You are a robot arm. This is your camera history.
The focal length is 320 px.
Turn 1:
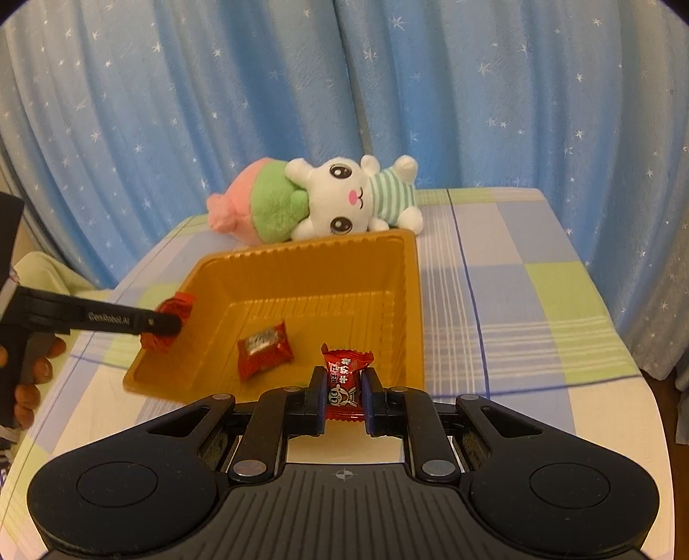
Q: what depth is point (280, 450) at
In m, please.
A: It's roughly 0.065 meters from the lens.
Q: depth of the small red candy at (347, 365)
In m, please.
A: Roughly 0.140 meters from the viewpoint.
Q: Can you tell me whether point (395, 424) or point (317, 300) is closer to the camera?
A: That's point (395, 424).
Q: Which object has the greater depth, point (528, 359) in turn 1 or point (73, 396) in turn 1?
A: Point (73, 396) in turn 1 lies farther out.
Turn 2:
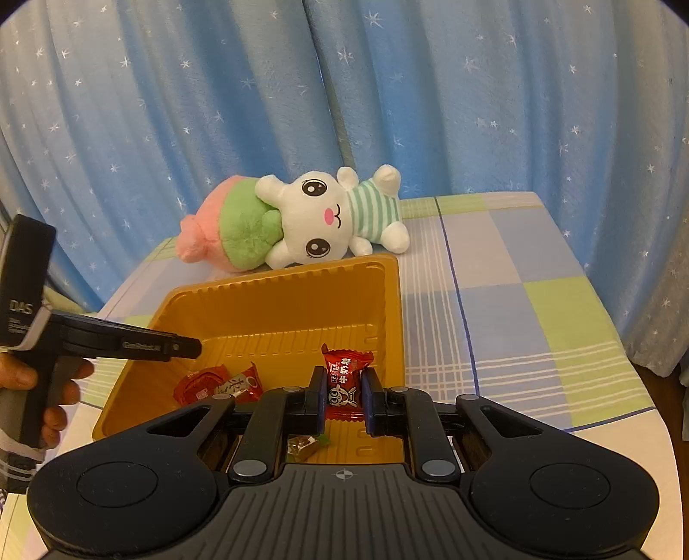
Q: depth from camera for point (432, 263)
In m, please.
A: About 0.380 meters from the camera.
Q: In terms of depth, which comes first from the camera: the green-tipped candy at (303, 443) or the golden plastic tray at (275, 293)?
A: The green-tipped candy, by the look of it.
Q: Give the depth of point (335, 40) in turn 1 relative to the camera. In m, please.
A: It's about 0.432 meters away.
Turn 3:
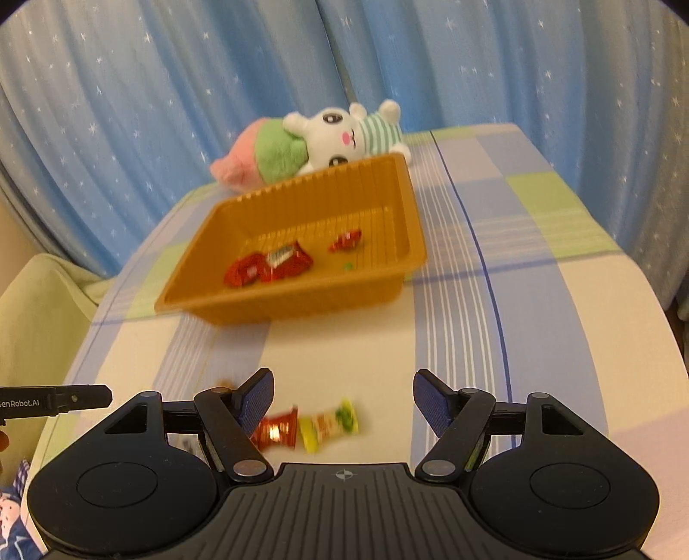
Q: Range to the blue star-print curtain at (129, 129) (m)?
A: About 0.664 meters.
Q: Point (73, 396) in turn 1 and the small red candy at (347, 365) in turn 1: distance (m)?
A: roughly 0.480 meters
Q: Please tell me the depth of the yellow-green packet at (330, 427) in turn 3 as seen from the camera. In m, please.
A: I'd estimate 0.225 meters.
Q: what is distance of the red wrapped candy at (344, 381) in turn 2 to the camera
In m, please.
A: The depth is 0.136 meters.
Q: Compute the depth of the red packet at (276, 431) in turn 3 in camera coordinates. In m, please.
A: 0.231 meters from the camera.
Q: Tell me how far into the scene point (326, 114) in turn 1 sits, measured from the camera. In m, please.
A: 0.512 meters from the camera.
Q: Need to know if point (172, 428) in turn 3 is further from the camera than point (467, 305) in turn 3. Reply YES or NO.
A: NO
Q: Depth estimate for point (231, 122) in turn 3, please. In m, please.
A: 0.668 meters from the camera.
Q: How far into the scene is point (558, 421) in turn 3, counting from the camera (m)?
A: Maybe 0.070 meters.
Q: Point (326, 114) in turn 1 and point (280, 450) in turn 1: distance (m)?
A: Roughly 0.578 meters.
